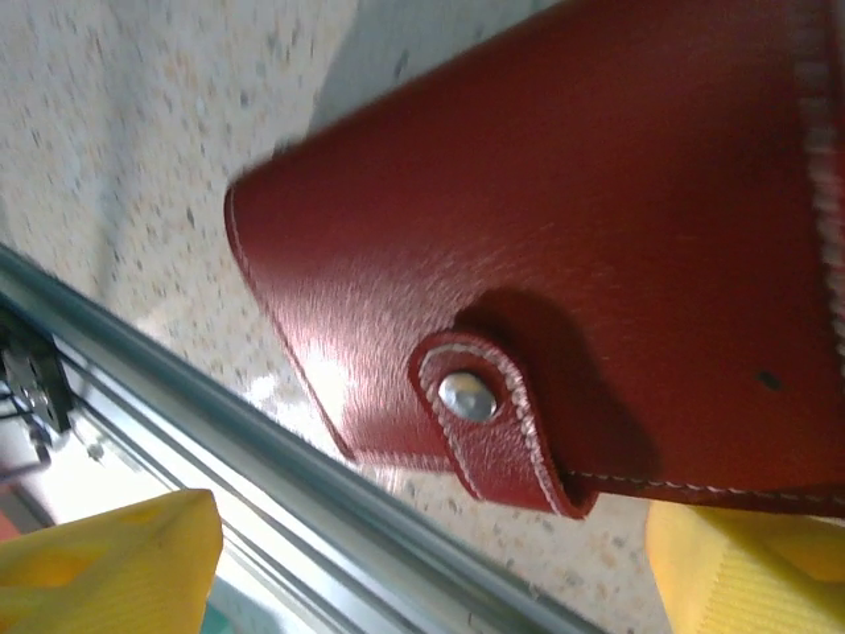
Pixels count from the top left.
- How far sideways, vertically and forward or back is the wallet from the tool tip?
A. right 1.6 centimeters / up 4.6 centimeters / back 0.1 centimeters
B. right 1.6 centimeters / down 4.6 centimeters / back 0.1 centimeters
- A
